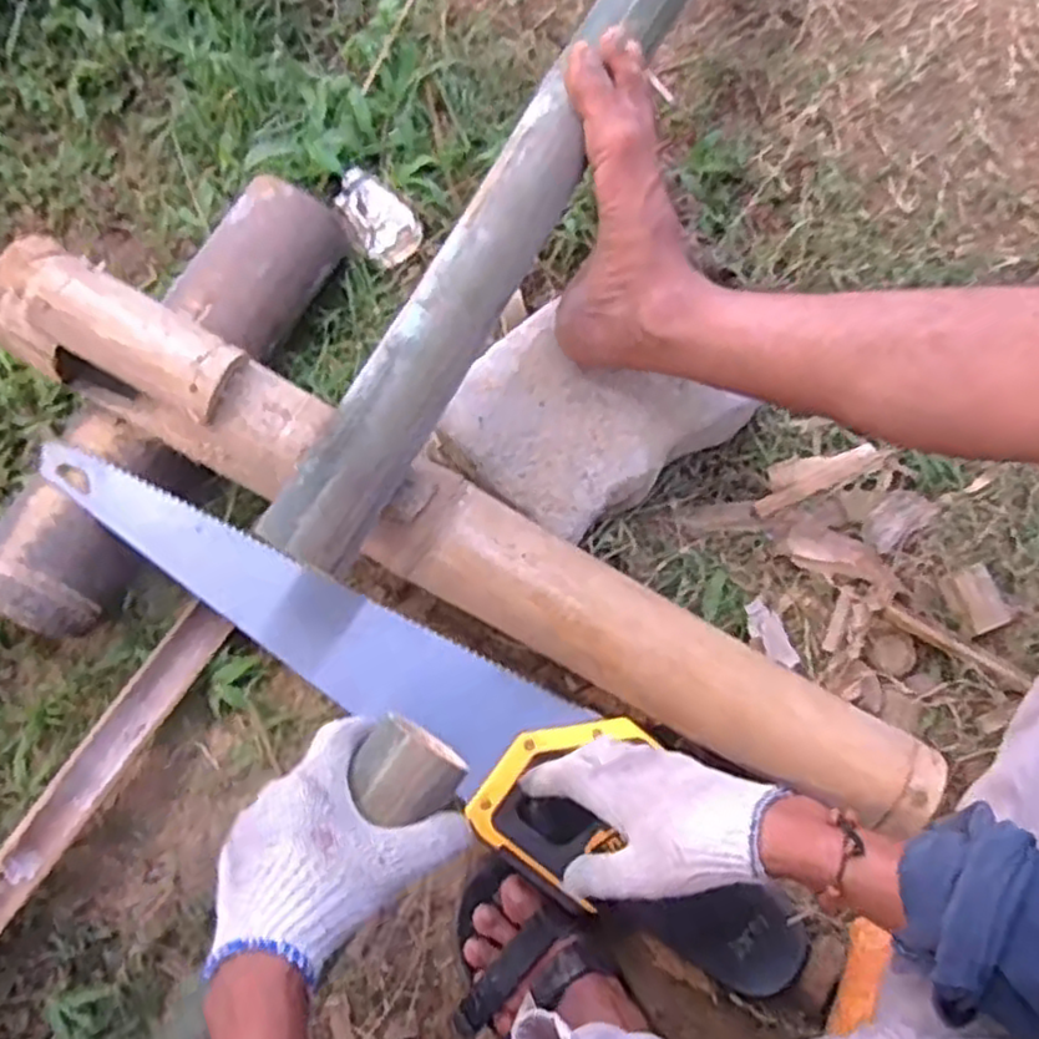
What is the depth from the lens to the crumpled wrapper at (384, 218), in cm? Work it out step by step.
Edge pixels: (344, 173), (413, 256)
True span parallel to the image plane ≈ 10.6 cm
Span in pixels = √((413 - 344)² + (256 - 173)²) = 108 px
Focal length ≈ 850 px
Depth = focal length × true span / span in pixels = 850 × 10.6 / 108 = 83.4 cm
